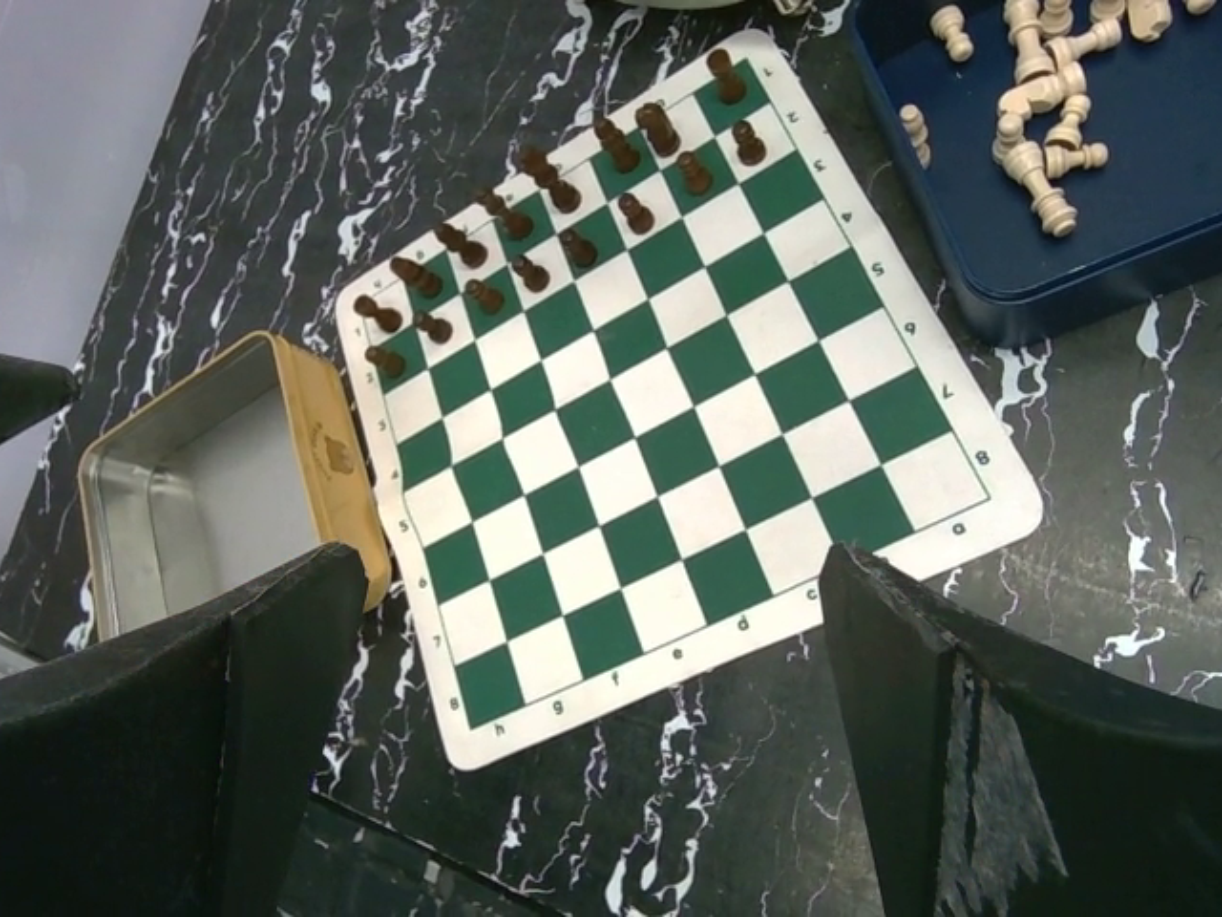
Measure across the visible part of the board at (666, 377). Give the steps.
Real size ≈ 33.5 cm
Opposite edges: (378, 503), (908, 273)
Size in the image = √((908 − 378)² + (503 − 273)²) = 578 px
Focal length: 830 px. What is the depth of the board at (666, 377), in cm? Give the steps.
Distance from the camera = focal length × real size / size in the image = 830 × 33.5 / 578 = 48.1 cm
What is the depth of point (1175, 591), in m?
0.34
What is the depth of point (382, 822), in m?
0.47
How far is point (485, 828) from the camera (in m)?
0.44
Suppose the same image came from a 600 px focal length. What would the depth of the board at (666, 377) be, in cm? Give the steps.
Distance from the camera = focal length × real size / size in the image = 600 × 33.5 / 578 = 34.8 cm
